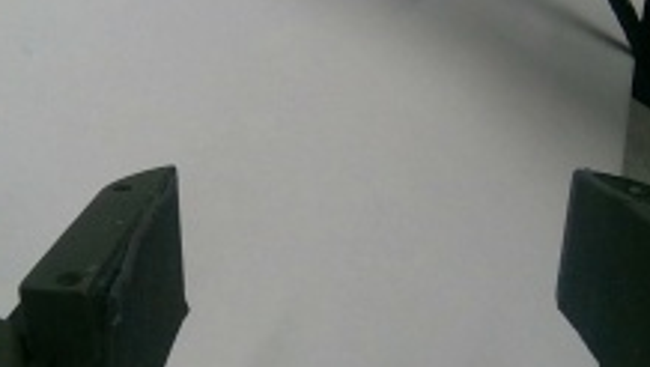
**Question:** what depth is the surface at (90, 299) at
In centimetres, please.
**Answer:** 7.0 centimetres

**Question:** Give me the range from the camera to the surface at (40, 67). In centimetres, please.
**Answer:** 23.9 centimetres

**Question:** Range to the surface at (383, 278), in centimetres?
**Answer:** 23.7 centimetres

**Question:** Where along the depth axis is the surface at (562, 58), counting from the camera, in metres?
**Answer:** 0.382 metres

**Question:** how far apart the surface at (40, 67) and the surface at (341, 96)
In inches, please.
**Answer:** 4.9 inches

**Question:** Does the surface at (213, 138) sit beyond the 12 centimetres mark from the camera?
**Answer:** Yes

